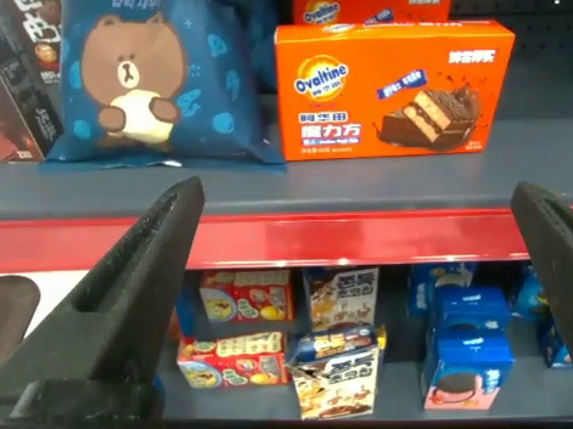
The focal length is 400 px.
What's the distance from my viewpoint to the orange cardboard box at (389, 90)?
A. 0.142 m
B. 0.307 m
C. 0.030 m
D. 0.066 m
B
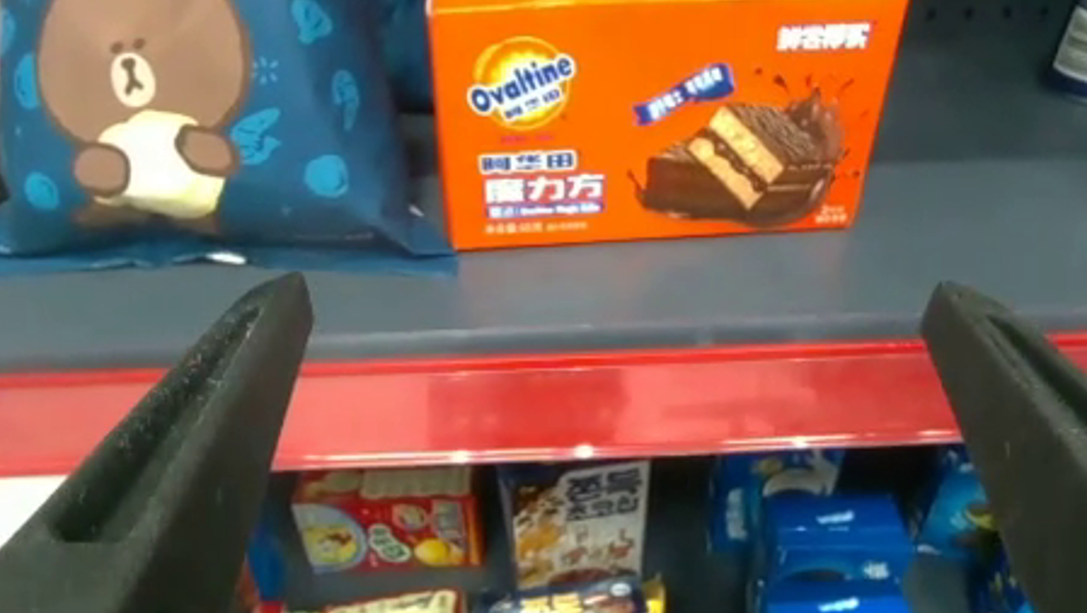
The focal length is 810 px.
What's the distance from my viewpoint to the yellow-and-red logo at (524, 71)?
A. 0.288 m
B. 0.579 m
A
